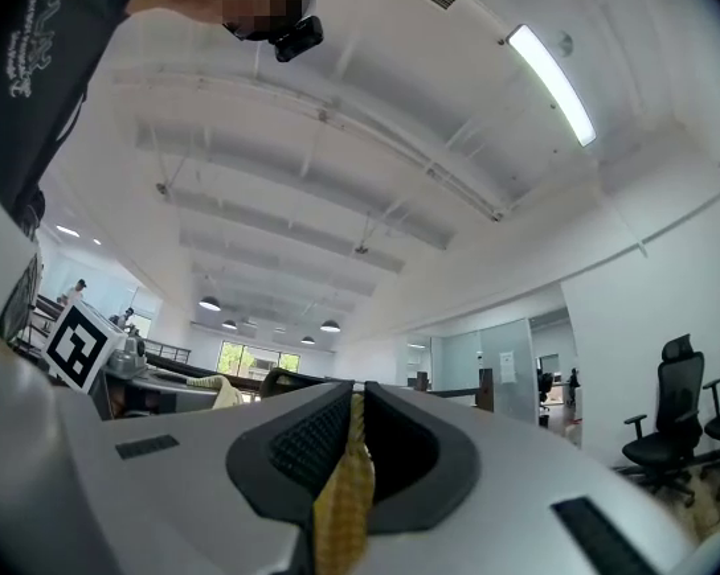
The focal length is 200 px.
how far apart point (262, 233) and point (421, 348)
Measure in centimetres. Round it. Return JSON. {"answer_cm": 550}
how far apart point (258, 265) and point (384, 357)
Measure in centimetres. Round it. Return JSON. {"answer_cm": 415}
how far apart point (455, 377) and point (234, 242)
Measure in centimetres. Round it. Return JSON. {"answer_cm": 686}
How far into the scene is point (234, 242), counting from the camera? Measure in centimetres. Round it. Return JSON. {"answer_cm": 444}
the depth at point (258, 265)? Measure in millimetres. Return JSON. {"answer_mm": 4880}
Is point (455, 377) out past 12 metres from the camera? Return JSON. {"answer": false}
